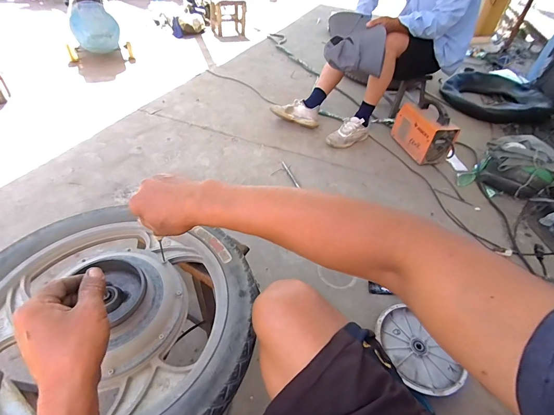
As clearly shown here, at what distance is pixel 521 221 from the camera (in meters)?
1.101

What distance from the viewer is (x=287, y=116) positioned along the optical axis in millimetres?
1478

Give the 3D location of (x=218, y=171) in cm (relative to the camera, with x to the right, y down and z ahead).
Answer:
(-23.4, -14.6, 122.0)

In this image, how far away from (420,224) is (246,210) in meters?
0.180

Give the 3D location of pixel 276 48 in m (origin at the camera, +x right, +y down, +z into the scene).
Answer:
(-0.006, -1.126, 2.143)

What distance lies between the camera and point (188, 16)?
225.0cm

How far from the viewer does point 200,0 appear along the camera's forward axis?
2.310 meters

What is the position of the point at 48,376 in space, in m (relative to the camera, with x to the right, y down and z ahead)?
(-0.195, 0.144, 0.258)

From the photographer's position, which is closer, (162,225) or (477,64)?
(162,225)

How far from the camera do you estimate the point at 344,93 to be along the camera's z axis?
68.21 inches

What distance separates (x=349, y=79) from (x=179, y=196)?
5.292 ft

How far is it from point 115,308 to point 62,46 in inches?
80.56

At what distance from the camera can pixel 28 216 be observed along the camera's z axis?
0.945 meters

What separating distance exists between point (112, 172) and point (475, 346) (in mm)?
1228

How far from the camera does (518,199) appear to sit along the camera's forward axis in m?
1.162

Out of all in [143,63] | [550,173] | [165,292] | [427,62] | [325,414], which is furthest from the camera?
[143,63]

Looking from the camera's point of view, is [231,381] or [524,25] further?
[524,25]

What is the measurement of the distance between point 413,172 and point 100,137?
135.4 centimetres

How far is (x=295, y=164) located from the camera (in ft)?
4.280

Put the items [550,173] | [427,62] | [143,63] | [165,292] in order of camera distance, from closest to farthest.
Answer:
[165,292] → [550,173] → [427,62] → [143,63]

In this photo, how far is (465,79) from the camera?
5.659 feet

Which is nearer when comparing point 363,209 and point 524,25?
point 363,209

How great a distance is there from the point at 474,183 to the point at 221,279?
3.953ft
